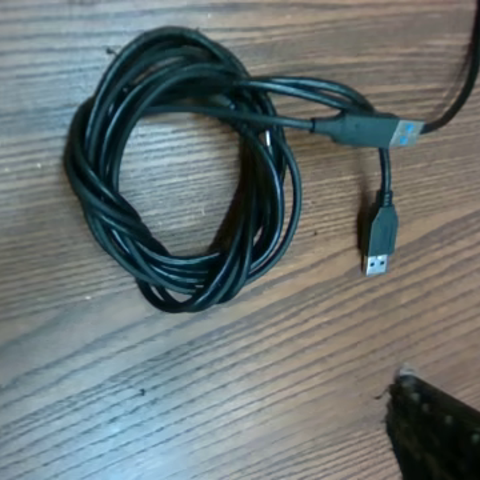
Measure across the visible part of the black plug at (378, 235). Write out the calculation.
Actual size ~ 4.7 cm
Opposite edges: (372, 274), (386, 192)
Apparent size = sqrt((386 - 372)**2 + (274 - 192)**2) = 83 px
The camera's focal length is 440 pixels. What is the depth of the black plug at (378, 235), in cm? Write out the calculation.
Depth = focal length * actual size / apparent size = 440 * 4.7 / 83 = 24.9 cm
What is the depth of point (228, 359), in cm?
22.9
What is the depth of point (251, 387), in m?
0.234
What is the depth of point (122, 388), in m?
0.216
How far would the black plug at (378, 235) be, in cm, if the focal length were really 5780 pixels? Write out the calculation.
Depth = focal length * actual size / apparent size = 5780 * 4.7 / 83 = 327.3 cm
